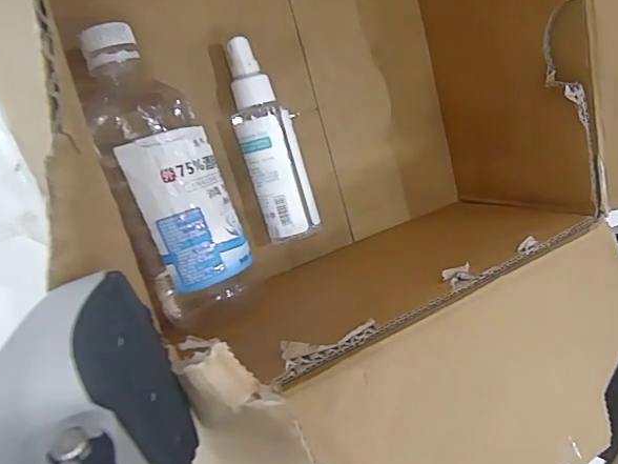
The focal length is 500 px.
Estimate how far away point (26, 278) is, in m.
0.31
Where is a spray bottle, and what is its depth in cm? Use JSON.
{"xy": [267, 149], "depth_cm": 33.4}
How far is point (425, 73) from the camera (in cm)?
41.9
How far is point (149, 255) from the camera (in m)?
0.29
